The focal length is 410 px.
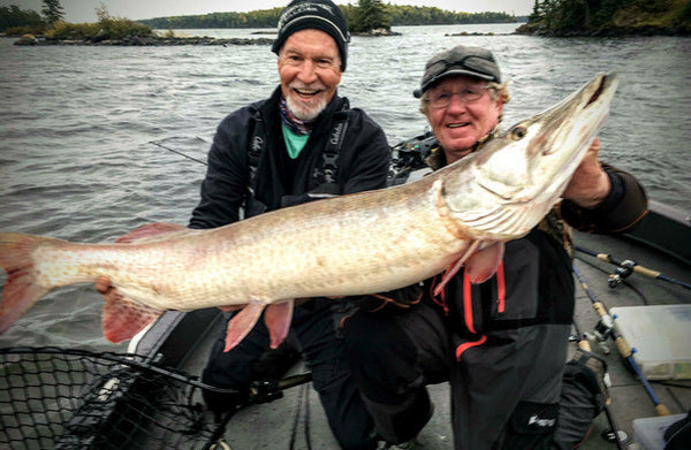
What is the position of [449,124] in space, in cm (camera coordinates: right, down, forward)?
(57, -55, 221)

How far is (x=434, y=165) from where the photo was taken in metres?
2.36

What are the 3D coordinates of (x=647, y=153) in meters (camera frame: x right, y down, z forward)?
(7.26, -1.71, 9.73)

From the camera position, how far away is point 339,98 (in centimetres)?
274

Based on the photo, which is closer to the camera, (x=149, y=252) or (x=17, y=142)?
(x=149, y=252)

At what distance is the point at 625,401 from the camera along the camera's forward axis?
244cm

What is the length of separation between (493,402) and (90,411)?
75.2 inches

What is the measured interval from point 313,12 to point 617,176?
6.35ft

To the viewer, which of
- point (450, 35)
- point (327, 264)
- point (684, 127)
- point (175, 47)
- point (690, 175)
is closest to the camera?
point (327, 264)

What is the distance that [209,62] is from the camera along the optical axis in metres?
28.9

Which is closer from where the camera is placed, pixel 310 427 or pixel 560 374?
pixel 560 374

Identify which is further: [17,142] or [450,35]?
[450,35]

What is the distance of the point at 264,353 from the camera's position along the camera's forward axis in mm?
2574

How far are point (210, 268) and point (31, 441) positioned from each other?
200 centimetres

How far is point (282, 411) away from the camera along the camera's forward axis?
2559mm

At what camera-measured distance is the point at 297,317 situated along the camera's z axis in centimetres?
265

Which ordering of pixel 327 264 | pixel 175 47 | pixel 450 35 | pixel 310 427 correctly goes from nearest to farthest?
pixel 327 264 → pixel 310 427 → pixel 175 47 → pixel 450 35

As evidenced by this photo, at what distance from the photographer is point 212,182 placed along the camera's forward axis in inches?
103

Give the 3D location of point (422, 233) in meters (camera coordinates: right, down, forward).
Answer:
(0.31, 0.03, 1.62)

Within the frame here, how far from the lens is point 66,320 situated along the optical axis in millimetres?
4383

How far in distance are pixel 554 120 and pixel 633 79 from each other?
22429 mm

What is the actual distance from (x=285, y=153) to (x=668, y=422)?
252cm

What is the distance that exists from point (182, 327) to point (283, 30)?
83.3 inches
